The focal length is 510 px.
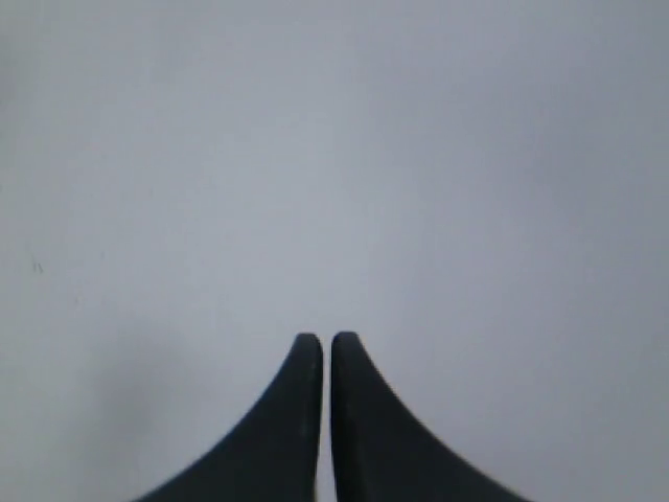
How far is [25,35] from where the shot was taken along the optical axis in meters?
0.730

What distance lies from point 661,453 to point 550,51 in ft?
1.705

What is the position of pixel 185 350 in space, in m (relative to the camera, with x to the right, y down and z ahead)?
(-0.199, 0.165, 0.699)

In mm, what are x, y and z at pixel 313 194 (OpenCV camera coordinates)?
(-27, -47, 687)

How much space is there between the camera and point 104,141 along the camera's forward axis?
2.347 ft

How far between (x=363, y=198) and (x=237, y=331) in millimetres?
245

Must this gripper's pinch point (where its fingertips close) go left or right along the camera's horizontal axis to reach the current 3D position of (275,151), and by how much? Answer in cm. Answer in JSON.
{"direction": "left", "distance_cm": 7.7}

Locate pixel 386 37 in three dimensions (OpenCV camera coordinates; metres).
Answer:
(0.070, -0.253, 0.684)

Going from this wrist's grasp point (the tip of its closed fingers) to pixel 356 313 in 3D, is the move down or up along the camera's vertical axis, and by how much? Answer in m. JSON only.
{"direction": "down", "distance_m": 0.079}

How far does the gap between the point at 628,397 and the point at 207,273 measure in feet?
1.839

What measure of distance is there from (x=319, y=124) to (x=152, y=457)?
499 millimetres

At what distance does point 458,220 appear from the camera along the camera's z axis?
67.2cm

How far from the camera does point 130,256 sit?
710mm

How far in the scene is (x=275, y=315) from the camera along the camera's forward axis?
0.688 metres

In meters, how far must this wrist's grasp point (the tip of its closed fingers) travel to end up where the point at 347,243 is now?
0.563

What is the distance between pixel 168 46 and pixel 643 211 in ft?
2.159

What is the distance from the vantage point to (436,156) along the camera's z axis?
0.675 m

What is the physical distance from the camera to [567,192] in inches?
26.04

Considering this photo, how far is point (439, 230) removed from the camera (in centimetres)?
67.3

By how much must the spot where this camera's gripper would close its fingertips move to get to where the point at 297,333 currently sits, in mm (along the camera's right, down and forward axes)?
(-47, 106, 565)

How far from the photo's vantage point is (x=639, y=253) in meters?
0.652

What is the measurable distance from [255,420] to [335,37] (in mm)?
675
